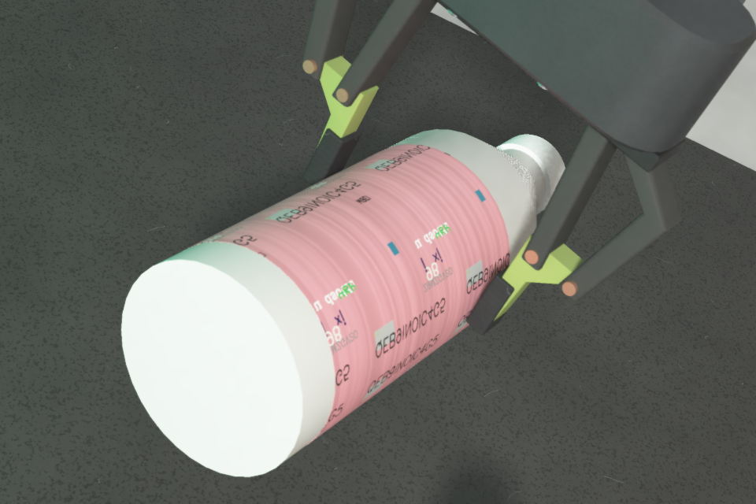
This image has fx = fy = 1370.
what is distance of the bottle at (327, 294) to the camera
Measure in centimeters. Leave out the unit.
38.1
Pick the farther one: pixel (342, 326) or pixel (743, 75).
pixel (743, 75)
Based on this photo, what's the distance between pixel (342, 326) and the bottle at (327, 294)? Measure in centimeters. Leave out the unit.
1.0
